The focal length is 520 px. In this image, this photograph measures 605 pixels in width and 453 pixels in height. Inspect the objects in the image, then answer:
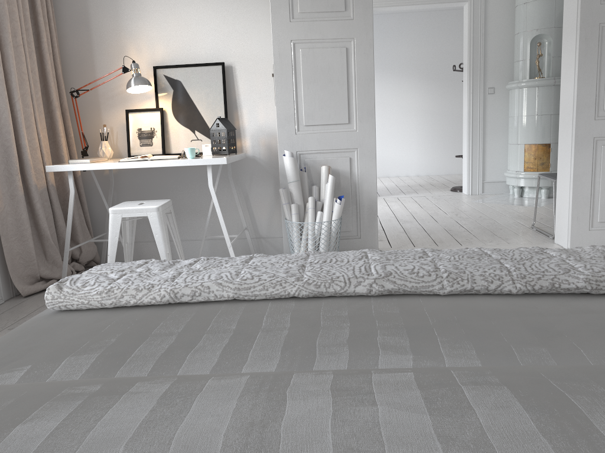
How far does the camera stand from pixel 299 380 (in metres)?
0.66

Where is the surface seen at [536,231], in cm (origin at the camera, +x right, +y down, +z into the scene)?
(192, 6, 430)

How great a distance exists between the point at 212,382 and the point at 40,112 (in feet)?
10.6

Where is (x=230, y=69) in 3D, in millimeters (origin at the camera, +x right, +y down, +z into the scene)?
(-493, -1068, 3596)

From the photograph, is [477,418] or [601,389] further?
[601,389]

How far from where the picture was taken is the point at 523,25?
231 inches

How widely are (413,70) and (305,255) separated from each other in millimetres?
8441

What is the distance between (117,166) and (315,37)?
150 centimetres

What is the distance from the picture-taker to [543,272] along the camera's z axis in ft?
3.60

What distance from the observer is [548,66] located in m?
5.83

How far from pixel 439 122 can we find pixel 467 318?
343 inches

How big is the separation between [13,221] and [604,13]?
12.6ft

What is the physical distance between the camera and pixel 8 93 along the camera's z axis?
10.0 feet

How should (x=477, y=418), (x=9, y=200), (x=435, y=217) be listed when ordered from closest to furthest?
(x=477, y=418)
(x=9, y=200)
(x=435, y=217)

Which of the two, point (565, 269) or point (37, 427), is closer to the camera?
point (37, 427)

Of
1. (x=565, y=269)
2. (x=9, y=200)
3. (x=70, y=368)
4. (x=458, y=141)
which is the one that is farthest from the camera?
(x=458, y=141)

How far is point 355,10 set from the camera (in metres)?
3.40

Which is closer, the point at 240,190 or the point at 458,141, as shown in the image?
the point at 240,190

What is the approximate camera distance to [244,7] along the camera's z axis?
3515 millimetres

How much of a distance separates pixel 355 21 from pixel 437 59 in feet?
20.1

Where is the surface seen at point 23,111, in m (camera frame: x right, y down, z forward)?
(-1.70, -0.69, 3.19)

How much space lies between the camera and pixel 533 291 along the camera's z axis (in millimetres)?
1069

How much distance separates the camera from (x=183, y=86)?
3.58 meters
